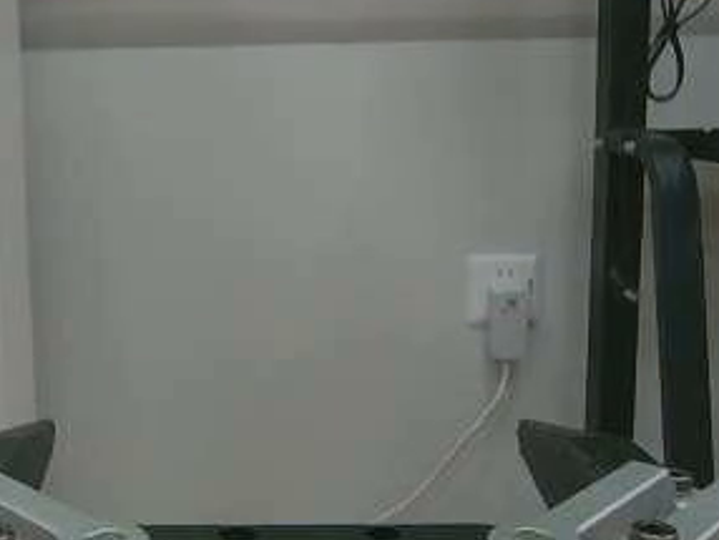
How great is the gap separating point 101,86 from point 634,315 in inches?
25.05

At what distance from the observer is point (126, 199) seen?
1.137 metres

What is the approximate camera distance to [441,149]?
46.19 inches

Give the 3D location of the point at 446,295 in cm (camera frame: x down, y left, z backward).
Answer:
(2.9, -10.0, -120.8)

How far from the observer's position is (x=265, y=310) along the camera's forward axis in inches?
46.63

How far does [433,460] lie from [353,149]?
15.55 inches

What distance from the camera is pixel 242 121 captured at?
3.729 ft

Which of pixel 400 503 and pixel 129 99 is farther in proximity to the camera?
pixel 400 503

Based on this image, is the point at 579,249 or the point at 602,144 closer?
the point at 602,144

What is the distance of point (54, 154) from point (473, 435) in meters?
0.607

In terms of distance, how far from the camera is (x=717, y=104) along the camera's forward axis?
1.206 metres

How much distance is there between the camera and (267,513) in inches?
48.70

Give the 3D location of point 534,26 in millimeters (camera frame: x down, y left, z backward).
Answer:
(-281, -198, -1159)

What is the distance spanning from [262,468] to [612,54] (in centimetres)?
62.4

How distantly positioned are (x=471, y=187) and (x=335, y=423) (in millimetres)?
327

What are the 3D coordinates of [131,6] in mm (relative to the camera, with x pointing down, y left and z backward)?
(-300, 258, -1094)

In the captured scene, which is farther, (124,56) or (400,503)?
(400,503)

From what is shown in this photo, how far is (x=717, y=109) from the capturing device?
1.208m

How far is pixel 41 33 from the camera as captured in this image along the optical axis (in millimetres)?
1086

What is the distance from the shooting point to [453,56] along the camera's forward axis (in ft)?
3.785

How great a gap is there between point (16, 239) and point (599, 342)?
2.039 feet
